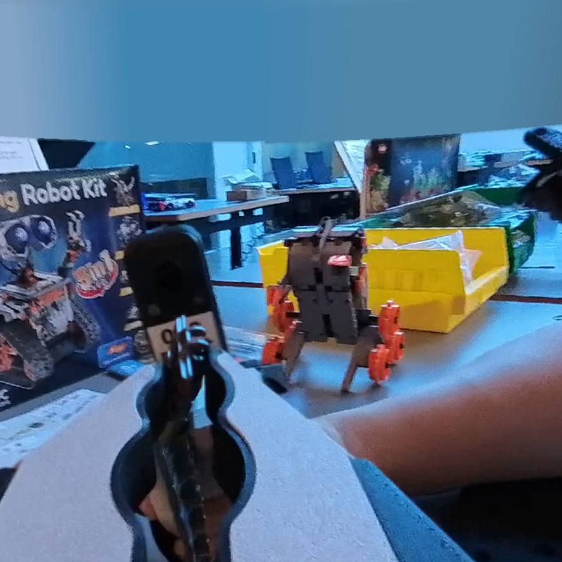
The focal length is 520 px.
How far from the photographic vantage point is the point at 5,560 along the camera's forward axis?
6.3cm

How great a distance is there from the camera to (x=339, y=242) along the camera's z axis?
520 millimetres

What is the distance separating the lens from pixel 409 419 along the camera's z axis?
1.018 ft

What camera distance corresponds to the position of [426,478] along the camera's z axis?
30.7cm

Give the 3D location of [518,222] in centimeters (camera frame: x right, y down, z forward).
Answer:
(38.4, -7.7, 102.3)

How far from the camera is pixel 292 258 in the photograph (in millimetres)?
528

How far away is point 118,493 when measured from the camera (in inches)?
3.14

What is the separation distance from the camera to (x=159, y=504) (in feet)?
0.563

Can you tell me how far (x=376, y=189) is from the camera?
137.6 centimetres

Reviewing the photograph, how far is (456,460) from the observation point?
1.001 feet
